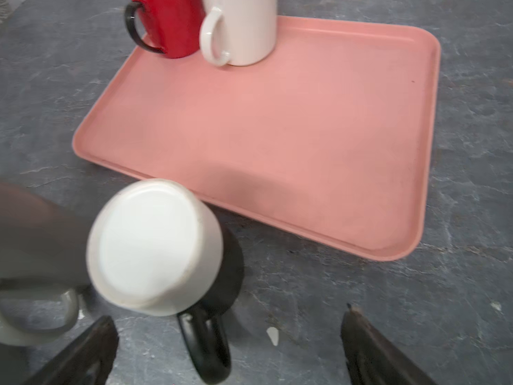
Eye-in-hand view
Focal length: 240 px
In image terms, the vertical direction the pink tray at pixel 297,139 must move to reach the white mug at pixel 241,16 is up.
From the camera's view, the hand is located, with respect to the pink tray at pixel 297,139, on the left.
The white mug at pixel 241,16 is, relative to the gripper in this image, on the right.
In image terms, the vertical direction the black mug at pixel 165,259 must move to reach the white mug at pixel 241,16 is up.
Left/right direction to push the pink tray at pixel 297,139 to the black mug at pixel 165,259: left.
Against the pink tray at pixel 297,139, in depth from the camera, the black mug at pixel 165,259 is closer.
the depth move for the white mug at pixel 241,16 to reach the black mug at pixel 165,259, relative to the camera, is closer
